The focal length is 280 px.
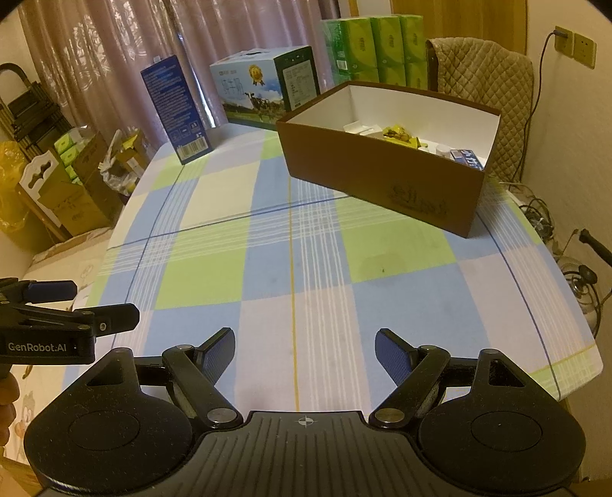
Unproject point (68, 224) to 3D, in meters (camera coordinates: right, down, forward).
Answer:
(-1.130, -0.191, 1.001)

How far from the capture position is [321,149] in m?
0.418

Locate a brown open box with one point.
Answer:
[383, 180]

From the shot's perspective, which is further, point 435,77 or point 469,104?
point 435,77

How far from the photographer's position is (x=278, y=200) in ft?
1.590

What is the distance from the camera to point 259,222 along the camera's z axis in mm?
459

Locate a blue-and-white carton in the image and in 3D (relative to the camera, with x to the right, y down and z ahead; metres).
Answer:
[466,157], at (0.285, -0.189, 0.422)

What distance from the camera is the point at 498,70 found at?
57.0 cm

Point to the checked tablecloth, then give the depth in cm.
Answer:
(267,248), 41.9 cm

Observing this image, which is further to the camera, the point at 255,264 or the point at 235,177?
the point at 235,177

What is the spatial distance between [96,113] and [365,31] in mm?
1685

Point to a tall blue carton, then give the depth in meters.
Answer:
[176, 111], 0.544 meters

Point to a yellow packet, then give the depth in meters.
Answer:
[397, 133], 0.481 meters

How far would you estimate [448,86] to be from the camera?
0.629 m

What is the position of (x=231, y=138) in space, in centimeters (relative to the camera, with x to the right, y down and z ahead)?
(-19.4, -33.1, 68.4)

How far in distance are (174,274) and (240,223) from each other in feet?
0.452

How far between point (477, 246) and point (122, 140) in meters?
1.388

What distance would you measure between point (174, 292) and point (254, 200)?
213mm

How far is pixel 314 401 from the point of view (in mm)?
268

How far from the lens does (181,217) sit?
0.513 metres

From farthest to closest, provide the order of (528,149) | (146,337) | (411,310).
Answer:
(528,149) → (146,337) → (411,310)

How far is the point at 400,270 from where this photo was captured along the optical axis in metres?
0.351
